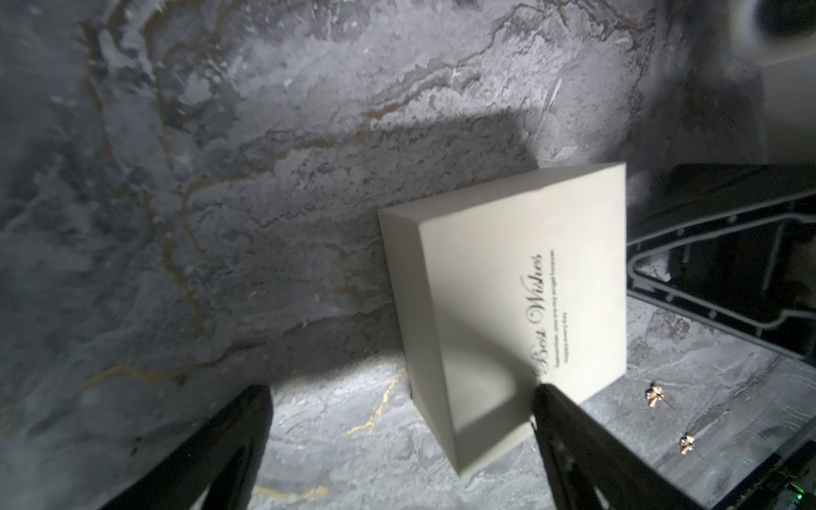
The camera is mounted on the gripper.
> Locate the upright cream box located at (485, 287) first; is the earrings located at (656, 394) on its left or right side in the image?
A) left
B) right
B) right
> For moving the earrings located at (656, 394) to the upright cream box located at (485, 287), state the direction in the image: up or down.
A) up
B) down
A) up
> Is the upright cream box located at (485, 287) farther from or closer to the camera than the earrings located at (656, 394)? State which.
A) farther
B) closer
B) closer
